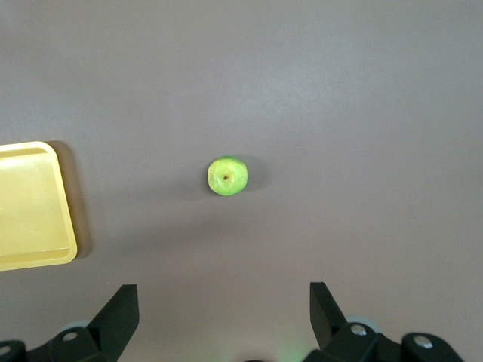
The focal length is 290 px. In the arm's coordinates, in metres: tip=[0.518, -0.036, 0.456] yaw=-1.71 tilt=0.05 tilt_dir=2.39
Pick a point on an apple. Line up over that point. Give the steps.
Apple: pixel (228, 175)
Going straight down, the gripper lands at: (241, 180)
Gap right in the image ≈ -0.026 m
Gap up in the image ≈ 0.011 m
Image right, in the arm's axes = (cos(yaw), sin(yaw)) = (cos(-1.71), sin(-1.71)) = (-0.139, -0.990)
Image up, in the arm's axes = (-sin(yaw), cos(yaw)) = (0.990, -0.139)
Move = gap right · image right + gap up · image up = -0.026 · (-0.139, -0.990) + 0.011 · (0.990, -0.139) = (0.015, 0.024) m
Goal = tip + move = (0.518, -0.036) + (0.015, 0.024) = (0.533, -0.012) m
Distance to move = √(0.015² + 0.024²) = 0.028 m
Lined up before moving (within 0.02 m)? 0.028 ≥ 0.02, so no
